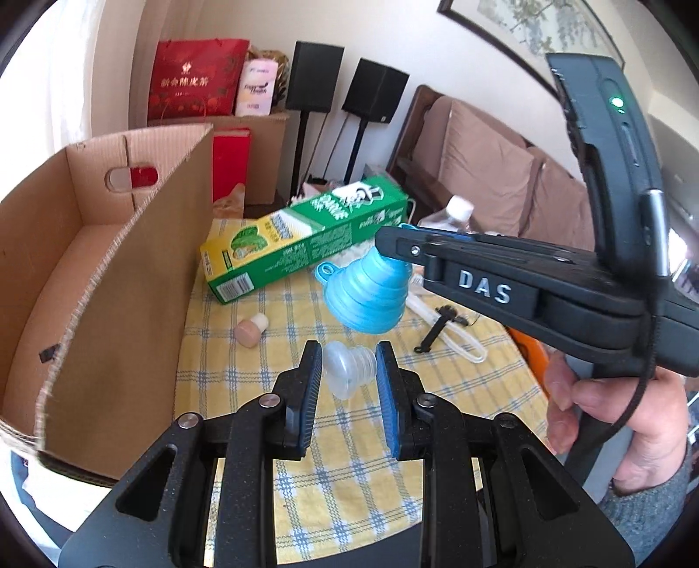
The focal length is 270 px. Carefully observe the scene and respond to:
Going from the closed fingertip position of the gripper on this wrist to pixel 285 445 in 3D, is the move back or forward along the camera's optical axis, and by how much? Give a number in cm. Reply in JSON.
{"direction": "back", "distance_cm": 6.5}

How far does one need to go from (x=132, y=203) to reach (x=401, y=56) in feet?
3.530

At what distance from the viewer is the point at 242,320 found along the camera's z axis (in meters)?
0.231

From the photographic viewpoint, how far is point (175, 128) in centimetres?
23.6

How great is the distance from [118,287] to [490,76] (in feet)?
4.880

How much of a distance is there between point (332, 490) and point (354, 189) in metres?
0.302

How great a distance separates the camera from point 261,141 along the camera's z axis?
0.607 m

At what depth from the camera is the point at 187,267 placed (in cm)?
23.1

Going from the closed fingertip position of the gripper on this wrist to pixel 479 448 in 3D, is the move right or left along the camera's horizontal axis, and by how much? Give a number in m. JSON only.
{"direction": "right", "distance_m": 0.040}

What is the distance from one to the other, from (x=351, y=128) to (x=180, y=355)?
1.032 metres

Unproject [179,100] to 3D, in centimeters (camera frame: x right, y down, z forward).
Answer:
(-39.4, -42.6, 43.5)

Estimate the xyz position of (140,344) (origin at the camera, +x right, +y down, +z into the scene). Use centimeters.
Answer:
(-12.1, 3.7, 12.1)

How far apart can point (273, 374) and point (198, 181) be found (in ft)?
0.665

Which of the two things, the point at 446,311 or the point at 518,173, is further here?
the point at 518,173

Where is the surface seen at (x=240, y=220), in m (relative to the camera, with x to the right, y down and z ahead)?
(-0.156, -0.090, 0.370)

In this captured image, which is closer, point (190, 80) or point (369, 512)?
point (369, 512)

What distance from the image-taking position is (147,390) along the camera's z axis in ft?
0.402

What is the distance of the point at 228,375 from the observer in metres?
0.208

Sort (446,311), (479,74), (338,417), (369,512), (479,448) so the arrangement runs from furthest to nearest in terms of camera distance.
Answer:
(479,74) > (446,311) > (338,417) > (369,512) > (479,448)

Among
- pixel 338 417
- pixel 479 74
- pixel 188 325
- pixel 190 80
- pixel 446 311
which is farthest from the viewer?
pixel 479 74

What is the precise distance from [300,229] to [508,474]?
0.843ft

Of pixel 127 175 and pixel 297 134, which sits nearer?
pixel 127 175

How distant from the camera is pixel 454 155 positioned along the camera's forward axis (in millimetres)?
867

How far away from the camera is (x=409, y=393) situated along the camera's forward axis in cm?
8.4

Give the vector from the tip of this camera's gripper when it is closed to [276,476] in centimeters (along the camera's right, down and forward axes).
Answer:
(-5.2, 11.0, 2.7)

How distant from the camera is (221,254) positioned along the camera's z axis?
249mm

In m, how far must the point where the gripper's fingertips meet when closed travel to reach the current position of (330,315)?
0.160
